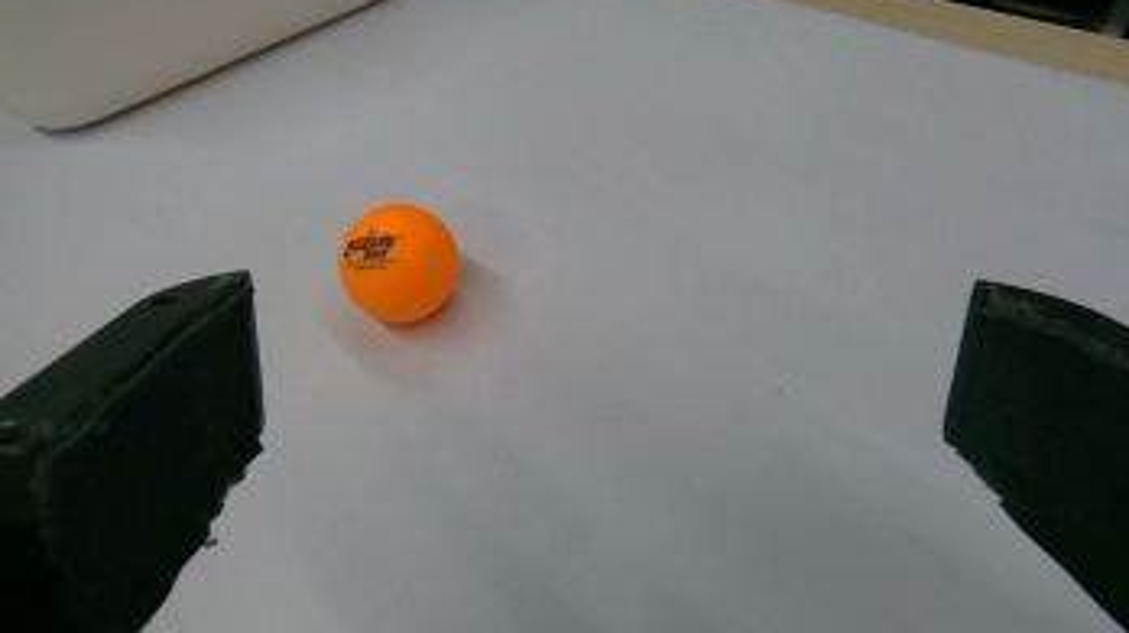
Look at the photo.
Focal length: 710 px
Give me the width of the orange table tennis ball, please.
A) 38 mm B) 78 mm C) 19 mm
A)

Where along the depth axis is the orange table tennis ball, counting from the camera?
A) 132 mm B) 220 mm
B)

